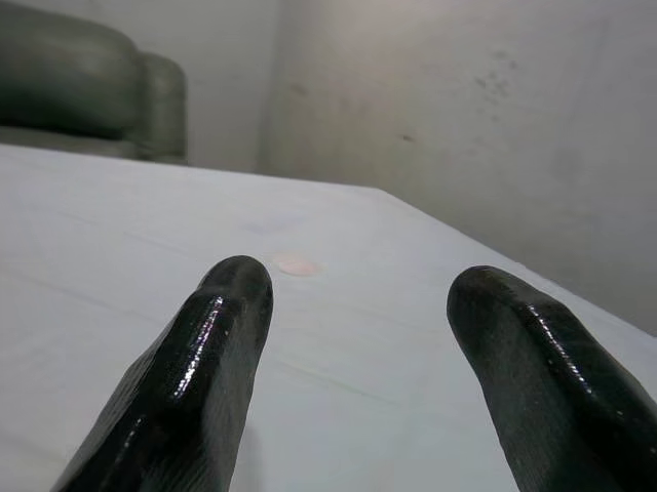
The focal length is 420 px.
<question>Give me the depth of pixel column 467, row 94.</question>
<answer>Approximately 90.2 centimeters.</answer>
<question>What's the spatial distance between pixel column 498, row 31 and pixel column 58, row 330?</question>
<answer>About 93.1 centimeters apart.</answer>
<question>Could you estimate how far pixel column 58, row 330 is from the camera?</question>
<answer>Close to 26.0 centimeters.</answer>
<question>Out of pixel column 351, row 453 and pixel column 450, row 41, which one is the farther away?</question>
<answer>Pixel column 450, row 41, by depth.</answer>
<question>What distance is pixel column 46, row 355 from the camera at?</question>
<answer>23.8 centimeters.</answer>
